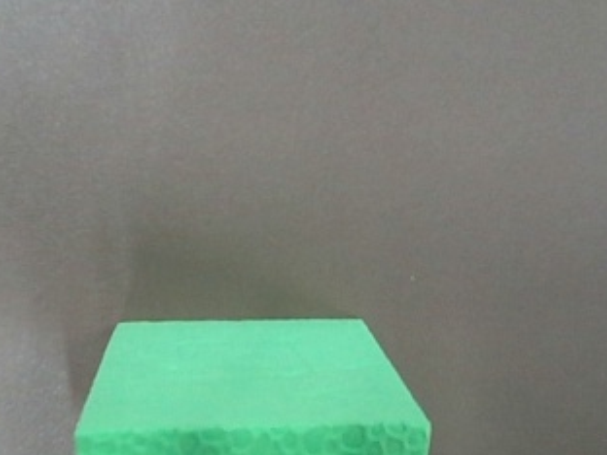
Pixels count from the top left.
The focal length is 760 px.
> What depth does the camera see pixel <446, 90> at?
About 17.8 cm
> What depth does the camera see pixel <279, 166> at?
About 17.7 cm
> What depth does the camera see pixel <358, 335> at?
About 17.3 cm
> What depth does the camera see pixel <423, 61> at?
About 17.6 cm
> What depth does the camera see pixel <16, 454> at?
About 18.3 cm
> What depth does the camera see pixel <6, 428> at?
About 18.1 cm
